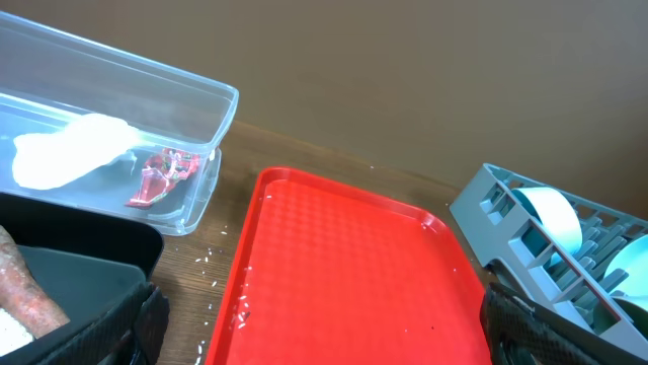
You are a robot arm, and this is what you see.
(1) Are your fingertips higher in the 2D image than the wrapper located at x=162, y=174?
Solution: no
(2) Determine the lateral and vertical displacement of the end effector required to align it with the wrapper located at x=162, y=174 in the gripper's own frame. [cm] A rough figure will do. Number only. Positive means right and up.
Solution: (-16, -6)
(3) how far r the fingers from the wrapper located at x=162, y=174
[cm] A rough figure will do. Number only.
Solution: 28
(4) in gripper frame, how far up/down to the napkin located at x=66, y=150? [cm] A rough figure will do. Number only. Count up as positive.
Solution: -3
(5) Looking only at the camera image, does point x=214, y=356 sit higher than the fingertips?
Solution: no
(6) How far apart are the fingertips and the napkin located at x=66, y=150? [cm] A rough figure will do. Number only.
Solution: 31
